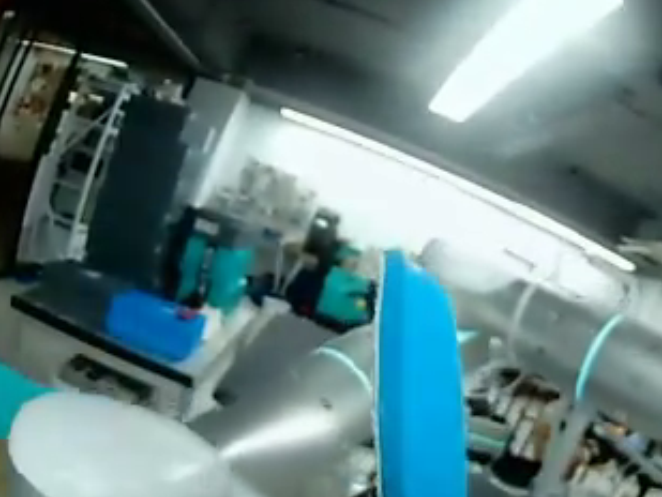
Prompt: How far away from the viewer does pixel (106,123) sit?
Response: 4206 mm

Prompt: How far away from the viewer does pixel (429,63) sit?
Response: 3736 mm

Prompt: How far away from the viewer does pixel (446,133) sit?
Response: 4737 mm

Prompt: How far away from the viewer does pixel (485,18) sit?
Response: 2769 mm

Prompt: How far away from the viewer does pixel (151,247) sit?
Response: 1801 mm

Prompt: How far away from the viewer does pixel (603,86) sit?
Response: 2633 mm

